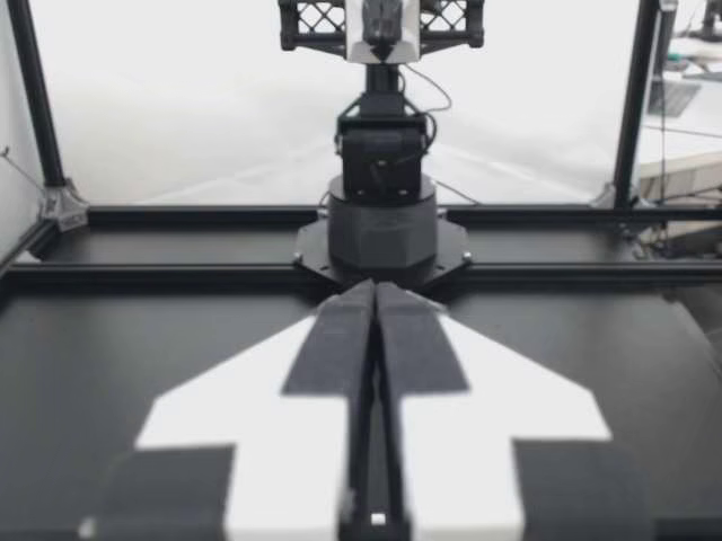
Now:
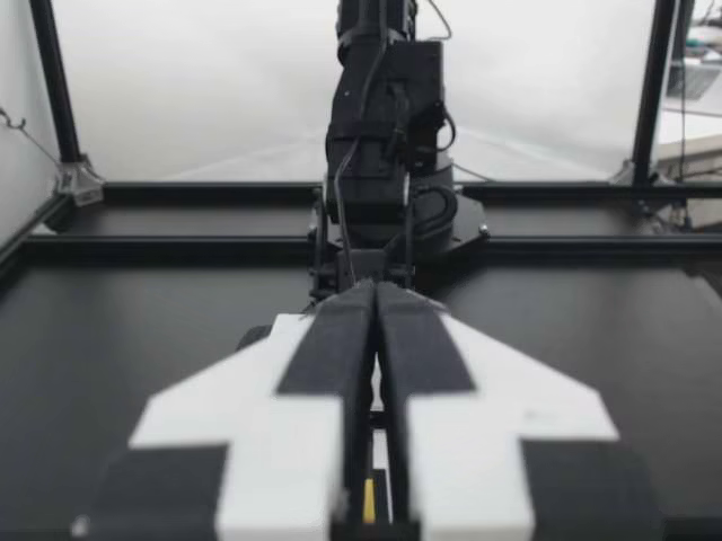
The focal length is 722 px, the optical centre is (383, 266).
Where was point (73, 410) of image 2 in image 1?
[60, 449]
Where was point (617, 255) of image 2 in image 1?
[598, 281]
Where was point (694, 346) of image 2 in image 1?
[672, 376]
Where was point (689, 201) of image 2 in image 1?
[670, 223]
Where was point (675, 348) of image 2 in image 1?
[654, 379]
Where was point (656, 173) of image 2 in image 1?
[636, 196]
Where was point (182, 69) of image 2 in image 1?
[166, 93]
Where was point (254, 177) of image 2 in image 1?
[239, 198]
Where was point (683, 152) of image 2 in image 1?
[663, 172]
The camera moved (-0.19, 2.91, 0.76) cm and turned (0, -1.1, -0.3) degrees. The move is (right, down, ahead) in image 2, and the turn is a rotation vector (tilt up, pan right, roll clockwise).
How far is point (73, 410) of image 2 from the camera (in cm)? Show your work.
Match in image 1: (60, 449)
Lens distortion: small
With the camera's turn undone = (60, 449) rotated by (0, 1.1, 0.3) degrees = (76, 446)
Disparity in y = 446 - 410 = 36 px
Pixels from centre = 446 - 266 = 180 px
Depth = (focal length * move down - pixels from centre * move ahead) / disparity = (722 * 2.91 - 180 * 0.76) / 36 = (2101.02 - 136.8) / 36 = 1964.22 / 36 = 54.6 cm
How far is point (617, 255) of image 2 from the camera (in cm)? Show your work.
Match in image 1: (598, 281)
Lens distortion: small
With the camera's turn undone = (598, 281) rotated by (0, 1.1, 0.3) degrees = (613, 282)
Disparity in y = 282 - 255 = 27 px
Pixels from centre = 282 - 266 = 16 px
Depth = (focal length * move down - pixels from centre * move ahead) / disparity = (722 * 2.91 - 16 * 0.76) / 27 = (2101.02 - 12.16) / 27 = 2088.86 / 27 = 77.4 cm
